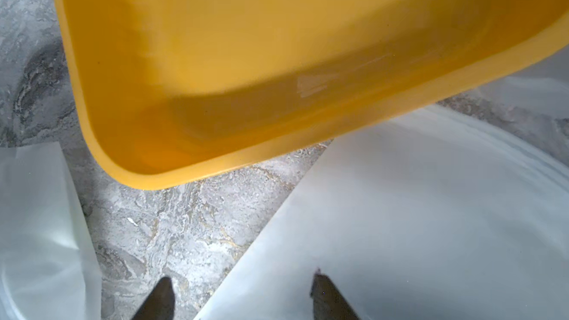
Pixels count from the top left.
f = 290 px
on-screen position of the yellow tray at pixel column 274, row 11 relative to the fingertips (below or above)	above
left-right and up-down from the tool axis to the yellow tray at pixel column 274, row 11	1.8 centimeters to the right and 6.6 centimeters up
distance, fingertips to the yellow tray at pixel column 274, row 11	16.7 centimeters
